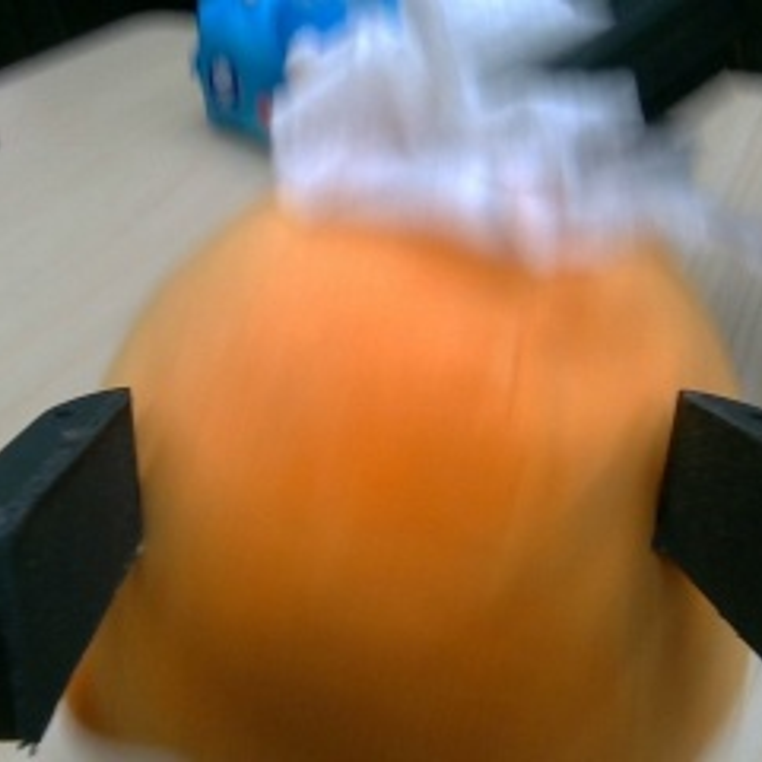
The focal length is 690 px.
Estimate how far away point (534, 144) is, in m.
0.109
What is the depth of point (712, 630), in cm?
9.9
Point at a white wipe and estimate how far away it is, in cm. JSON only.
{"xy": [436, 134], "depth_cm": 11.1}
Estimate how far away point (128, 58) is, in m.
0.520
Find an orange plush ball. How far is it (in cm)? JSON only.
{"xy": [401, 598], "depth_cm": 8.1}
